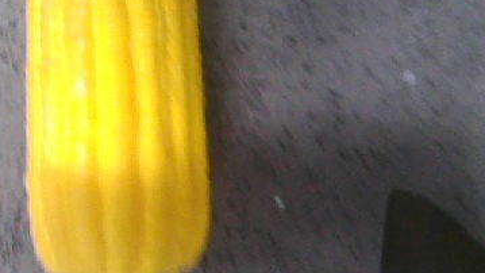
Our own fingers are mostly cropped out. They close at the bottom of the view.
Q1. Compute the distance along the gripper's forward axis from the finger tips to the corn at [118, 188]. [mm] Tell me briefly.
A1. Roughly 47 mm.

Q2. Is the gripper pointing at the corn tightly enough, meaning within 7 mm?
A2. no

